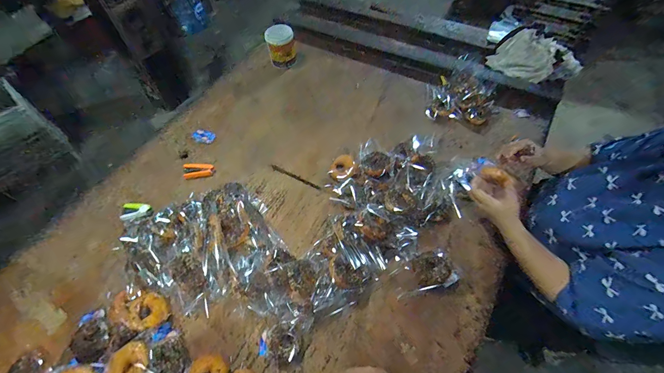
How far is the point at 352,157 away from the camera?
1.01 meters

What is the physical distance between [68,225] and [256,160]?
0.59 m

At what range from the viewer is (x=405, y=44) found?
1367 millimetres

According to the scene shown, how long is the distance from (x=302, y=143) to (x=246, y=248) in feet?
1.55

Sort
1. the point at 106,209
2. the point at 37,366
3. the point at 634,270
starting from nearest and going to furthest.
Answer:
1. the point at 634,270
2. the point at 37,366
3. the point at 106,209

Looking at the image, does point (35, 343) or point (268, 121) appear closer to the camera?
point (35, 343)

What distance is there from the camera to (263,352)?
73.0cm

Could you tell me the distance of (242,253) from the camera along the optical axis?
78.7 cm

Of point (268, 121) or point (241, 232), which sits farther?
point (268, 121)

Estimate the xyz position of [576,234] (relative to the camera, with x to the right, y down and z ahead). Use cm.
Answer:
(61.1, 12.0, 78.0)

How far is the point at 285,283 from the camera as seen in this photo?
771 millimetres

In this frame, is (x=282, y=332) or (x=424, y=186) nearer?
(x=282, y=332)

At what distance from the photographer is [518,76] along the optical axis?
118.0cm

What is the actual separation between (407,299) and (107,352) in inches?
28.90

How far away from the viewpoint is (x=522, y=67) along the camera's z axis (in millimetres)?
1154

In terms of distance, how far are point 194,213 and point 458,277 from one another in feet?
2.41

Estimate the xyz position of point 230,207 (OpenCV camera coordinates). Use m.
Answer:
(-0.277, 0.058, 0.852)

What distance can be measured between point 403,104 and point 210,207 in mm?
802

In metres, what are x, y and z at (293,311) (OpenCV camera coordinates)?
(-0.096, 0.312, 0.774)

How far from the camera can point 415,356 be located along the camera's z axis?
2.413ft

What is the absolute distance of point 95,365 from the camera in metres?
0.70

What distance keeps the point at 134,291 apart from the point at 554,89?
5.107 ft

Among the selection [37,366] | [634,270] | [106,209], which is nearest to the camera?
[634,270]
